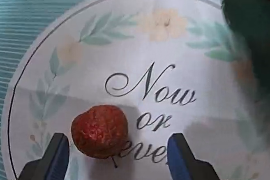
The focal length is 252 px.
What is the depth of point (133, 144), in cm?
14.8
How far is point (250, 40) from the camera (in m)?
0.135
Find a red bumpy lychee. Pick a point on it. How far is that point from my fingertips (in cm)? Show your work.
Where the fingertips would meet: pixel (119, 142), depth ≈ 12.9 cm
Red bumpy lychee: pixel (100, 130), depth ≈ 12.7 cm
Forward = object depth - fingertip depth = 12.7 - 12.9 = -0.2 cm
Right of the fingertips ≈ -1.0 cm
Down from the fingertips ≈ -0.7 cm
Total distance = sqrt(forward^2 + right^2 + down^2) = sqrt((-0.2)^2 + (-1.0)^2 + (-0.7)^2) = 1.2 cm
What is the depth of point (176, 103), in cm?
15.3
